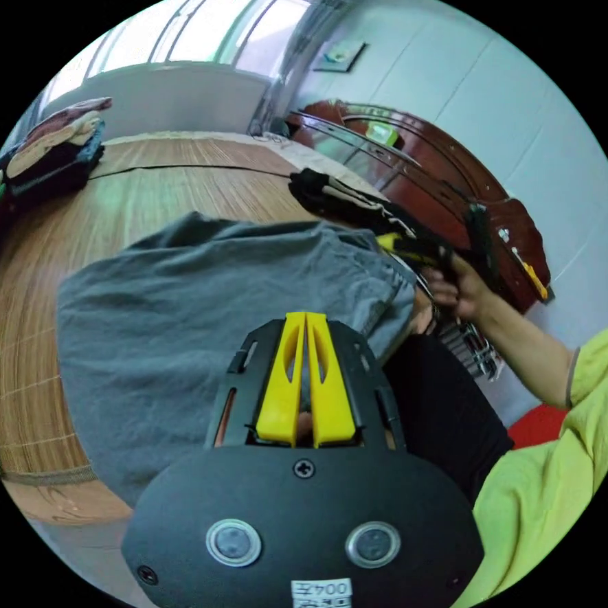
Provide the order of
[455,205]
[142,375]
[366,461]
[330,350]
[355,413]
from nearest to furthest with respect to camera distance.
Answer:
[366,461] < [355,413] < [330,350] < [142,375] < [455,205]

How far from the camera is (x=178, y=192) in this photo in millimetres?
390

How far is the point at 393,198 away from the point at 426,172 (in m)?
0.269

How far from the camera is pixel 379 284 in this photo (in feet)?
1.234

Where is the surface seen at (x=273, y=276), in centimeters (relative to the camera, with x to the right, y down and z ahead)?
(-4.7, -4.2, 29.2)

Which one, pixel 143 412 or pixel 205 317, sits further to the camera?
pixel 205 317

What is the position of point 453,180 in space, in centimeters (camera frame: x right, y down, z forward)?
(85.5, -73.3, 78.9)

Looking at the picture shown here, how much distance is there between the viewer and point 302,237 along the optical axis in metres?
0.364

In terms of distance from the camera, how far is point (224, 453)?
4.4 cm

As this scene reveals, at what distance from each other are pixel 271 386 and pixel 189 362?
0.470ft

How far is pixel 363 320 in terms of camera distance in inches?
11.81

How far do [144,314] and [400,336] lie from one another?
390mm

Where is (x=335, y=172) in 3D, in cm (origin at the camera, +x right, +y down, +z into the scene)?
(18.5, -78.0, 100.2)

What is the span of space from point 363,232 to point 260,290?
1.144ft

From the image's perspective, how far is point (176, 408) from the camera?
13.8 cm

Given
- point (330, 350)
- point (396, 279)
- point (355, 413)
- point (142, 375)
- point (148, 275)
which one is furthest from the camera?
point (396, 279)

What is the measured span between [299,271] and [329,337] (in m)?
0.235

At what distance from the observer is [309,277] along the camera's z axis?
32.2cm

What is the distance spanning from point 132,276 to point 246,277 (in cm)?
15.4

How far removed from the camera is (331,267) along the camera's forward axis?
357 mm

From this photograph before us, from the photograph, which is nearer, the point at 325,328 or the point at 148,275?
the point at 325,328

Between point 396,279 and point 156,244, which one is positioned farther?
point 396,279

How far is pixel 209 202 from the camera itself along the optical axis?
403 mm
